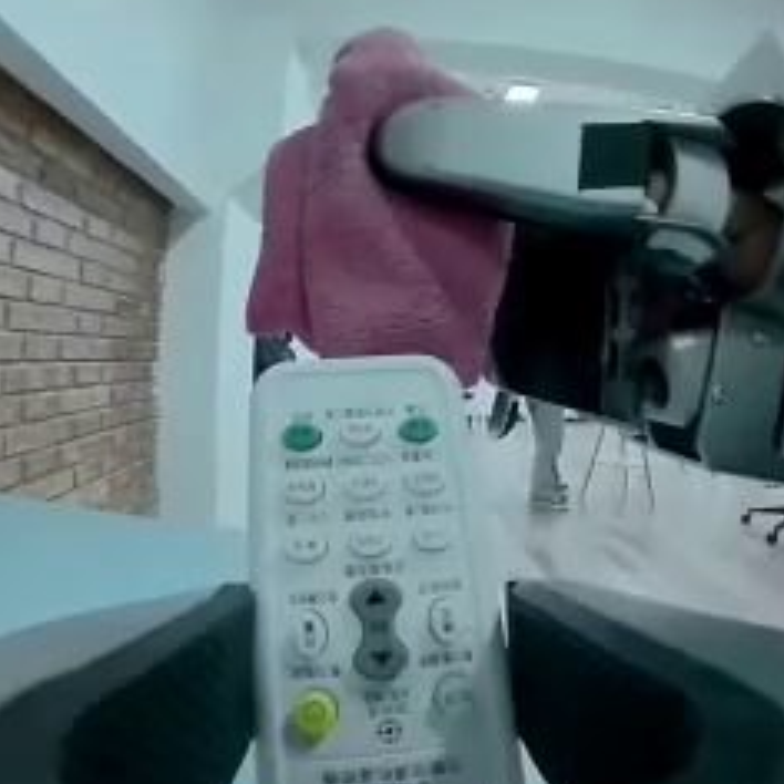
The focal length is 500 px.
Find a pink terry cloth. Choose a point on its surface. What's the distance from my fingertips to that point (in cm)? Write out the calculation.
Where the fingertips would meet: at (408, 570), depth ≈ 11.0 cm
Pink terry cloth: at (370, 270), depth ≈ 13.5 cm
Forward = object depth - fingertip depth = 13.5 - 11.0 = 2.5 cm
Right of the fingertips ≈ -0.9 cm
Down from the fingertips ≈ -7.2 cm
Total distance = √(forward² + right² + down²) = √(2.5² + (-0.9)² + (-7.2)²) = 7.7 cm
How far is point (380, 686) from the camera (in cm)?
7.7
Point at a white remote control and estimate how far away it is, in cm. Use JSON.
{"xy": [390, 606], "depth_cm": 8.4}
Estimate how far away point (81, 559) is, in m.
0.464
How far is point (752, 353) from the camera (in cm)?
13.4
